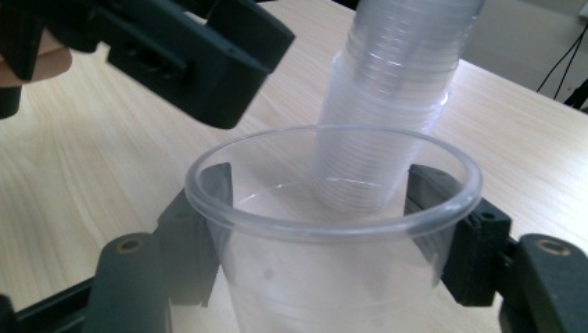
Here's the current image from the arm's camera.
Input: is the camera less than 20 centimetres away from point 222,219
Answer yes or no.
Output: yes
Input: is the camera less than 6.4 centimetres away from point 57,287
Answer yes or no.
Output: no
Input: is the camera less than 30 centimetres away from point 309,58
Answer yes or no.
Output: no
